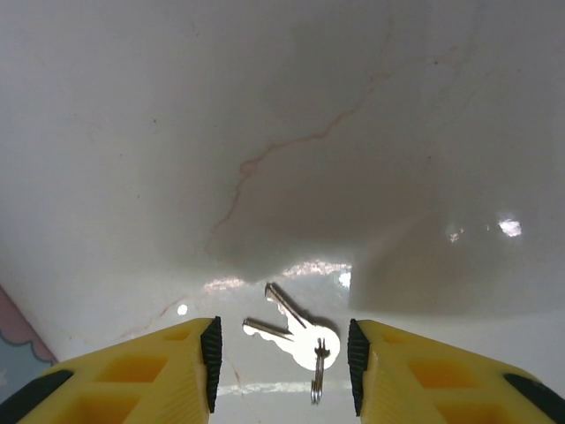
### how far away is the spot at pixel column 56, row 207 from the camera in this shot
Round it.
0.11 meters

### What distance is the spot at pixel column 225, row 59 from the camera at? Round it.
0.08 meters

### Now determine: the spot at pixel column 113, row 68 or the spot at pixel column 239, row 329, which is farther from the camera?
the spot at pixel column 239, row 329

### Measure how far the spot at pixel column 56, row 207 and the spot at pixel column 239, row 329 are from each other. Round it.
0.07 meters

